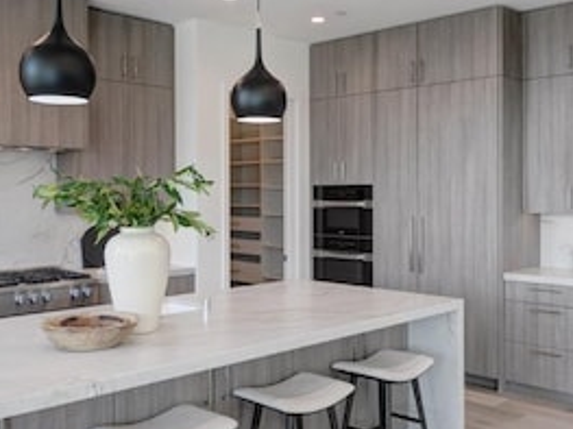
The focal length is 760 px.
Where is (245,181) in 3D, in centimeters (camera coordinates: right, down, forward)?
(-38, -29, 734)

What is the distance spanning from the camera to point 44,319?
290 cm

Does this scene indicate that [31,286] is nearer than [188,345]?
No

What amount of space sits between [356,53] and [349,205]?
48.4 inches

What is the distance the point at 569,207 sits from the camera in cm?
515

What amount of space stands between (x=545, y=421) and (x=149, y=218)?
2967mm

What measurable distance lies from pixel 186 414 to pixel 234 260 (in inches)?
182

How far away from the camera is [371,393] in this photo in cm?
400

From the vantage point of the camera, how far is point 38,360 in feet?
8.14

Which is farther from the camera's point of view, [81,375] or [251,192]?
[251,192]

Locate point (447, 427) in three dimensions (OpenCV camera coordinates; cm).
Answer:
(88, 116, 395)

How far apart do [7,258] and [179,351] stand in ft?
10.2

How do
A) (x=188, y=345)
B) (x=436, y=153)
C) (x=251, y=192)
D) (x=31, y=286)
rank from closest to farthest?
(x=188, y=345) → (x=31, y=286) → (x=436, y=153) → (x=251, y=192)

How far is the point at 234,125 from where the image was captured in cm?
752

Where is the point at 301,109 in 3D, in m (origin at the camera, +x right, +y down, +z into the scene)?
(0.15, -0.88, 6.59)

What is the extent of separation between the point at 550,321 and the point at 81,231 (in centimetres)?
340

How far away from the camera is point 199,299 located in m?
3.79

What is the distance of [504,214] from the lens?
5.25 meters

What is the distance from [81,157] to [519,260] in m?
3.19

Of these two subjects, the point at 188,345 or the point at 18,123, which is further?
the point at 18,123

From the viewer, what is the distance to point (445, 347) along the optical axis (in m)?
3.95

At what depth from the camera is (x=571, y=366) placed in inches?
190

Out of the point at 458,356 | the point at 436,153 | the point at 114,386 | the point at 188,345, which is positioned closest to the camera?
the point at 114,386
